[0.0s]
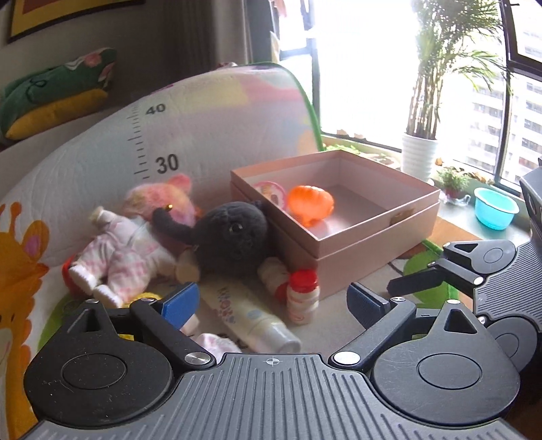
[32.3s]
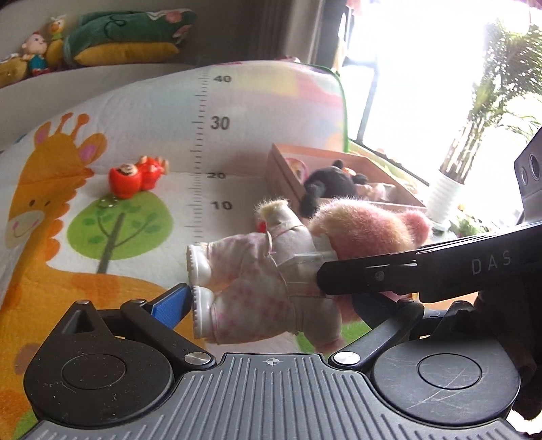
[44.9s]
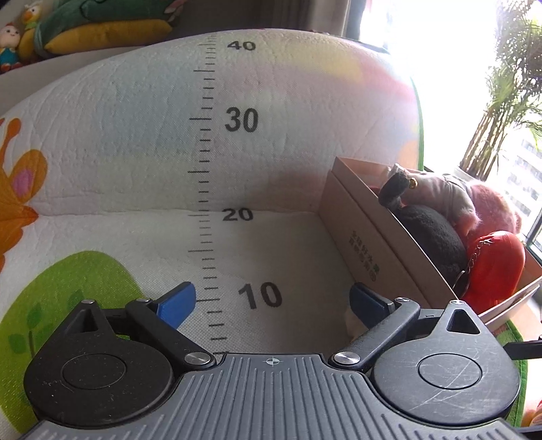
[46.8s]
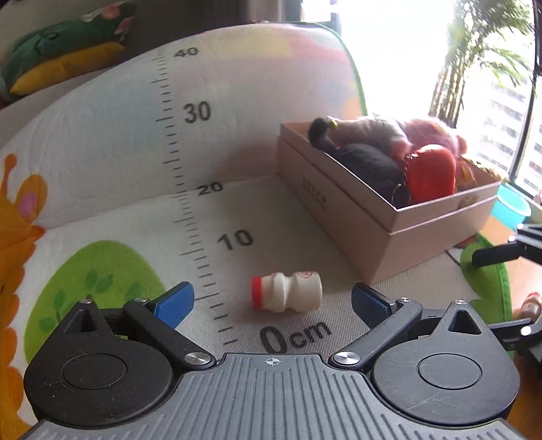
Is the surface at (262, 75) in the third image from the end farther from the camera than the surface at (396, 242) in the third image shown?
Yes

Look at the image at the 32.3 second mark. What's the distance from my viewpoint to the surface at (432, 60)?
168.6 cm

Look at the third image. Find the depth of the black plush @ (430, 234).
15.4 cm

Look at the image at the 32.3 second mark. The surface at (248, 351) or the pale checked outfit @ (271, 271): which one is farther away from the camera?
The surface at (248, 351)

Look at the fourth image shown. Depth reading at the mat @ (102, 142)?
23.0 cm

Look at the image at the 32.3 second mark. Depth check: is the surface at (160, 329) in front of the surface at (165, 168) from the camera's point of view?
Yes

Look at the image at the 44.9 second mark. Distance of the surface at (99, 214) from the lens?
21.2 cm

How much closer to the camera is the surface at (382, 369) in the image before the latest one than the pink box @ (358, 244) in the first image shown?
15.6 cm

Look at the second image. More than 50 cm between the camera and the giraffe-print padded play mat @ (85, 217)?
No

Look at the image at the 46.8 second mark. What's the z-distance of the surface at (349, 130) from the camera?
23.5 cm

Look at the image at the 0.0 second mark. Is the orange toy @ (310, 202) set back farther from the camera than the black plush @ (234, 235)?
Yes

